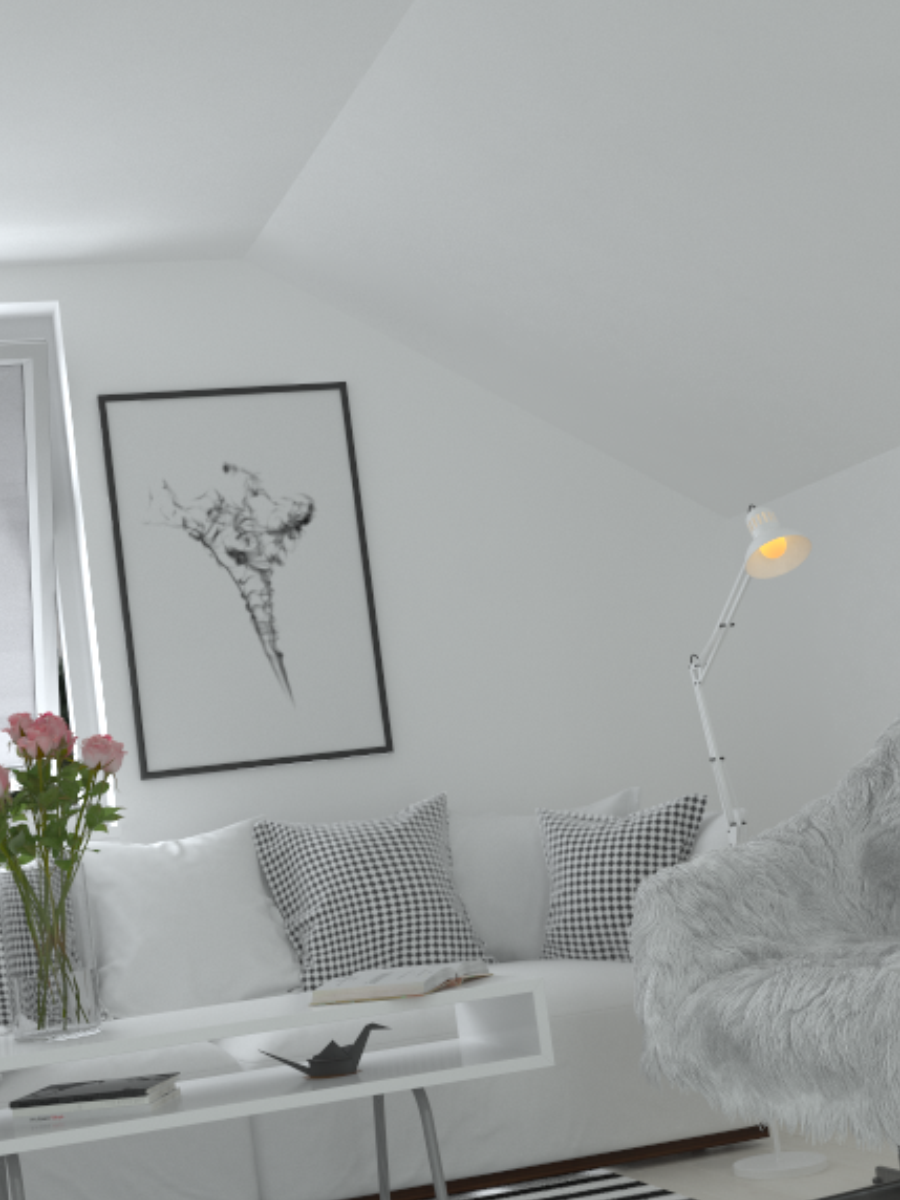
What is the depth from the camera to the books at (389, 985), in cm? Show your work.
Opposite edges: (312, 992), (490, 972)
Physical size parallel to the image plane ≈ 33.5 cm
Size in the image = √((490 - 312)² + (992 - 972)²) = 179 px
Focal length ≈ 1860 px
Distance from the camera = focal length · physical size / size in the image = 1860 · 33.5 / 179 = 348.1 cm
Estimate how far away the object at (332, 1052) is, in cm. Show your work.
Opposite edges: (272, 1060), (387, 1027)
Physical size parallel to the image plane ≈ 22.4 cm
Size in the image = √((387 - 272)² + (1060 - 1027)²) = 120 px
Distance from the camera = focal length · physical size / size in the image = 1860 · 22.4 / 120 = 347.2 cm
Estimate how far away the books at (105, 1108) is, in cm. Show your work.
Opposite edges: (14, 1121), (180, 1097)
Physical size parallel to the image plane ≈ 30.3 cm
Size in the image = √((180 - 14)² + (1121 - 1097)²) = 168 px
Distance from the camera = focal length · physical size / size in the image = 1860 · 30.3 / 168 = 335.5 cm
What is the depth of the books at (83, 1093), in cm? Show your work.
Opposite edges: (10, 1103), (175, 1086)
Physical size parallel to the image plane ≈ 30.2 cm
Size in the image = √((175 - 10)² + (1103 - 1086)²) = 166 px
Distance from the camera = focal length · physical size / size in the image = 1860 · 30.2 / 166 = 338.4 cm
